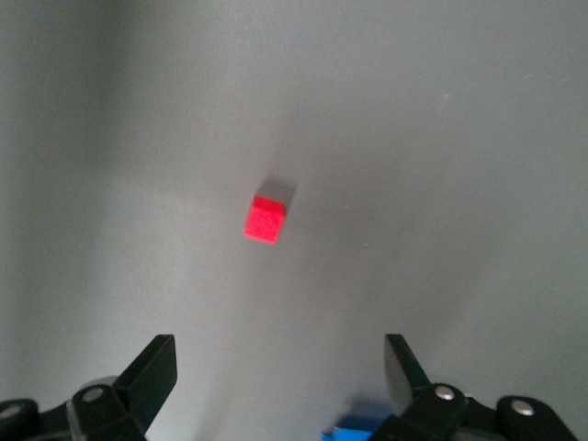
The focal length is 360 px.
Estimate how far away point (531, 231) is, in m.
0.43
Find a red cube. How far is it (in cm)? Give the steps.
Position in the image: (266, 216)
Edge pixels: (258, 240), (271, 200)
Span in pixels = √((271 − 258)² + (240 − 200)²) = 42 px
True span ≈ 4.7 cm
Distance = focal length × true span / span in pixels = 360 × 4.7 / 42 = 40.3 cm
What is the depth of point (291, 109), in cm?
35.9
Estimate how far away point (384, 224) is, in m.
0.42
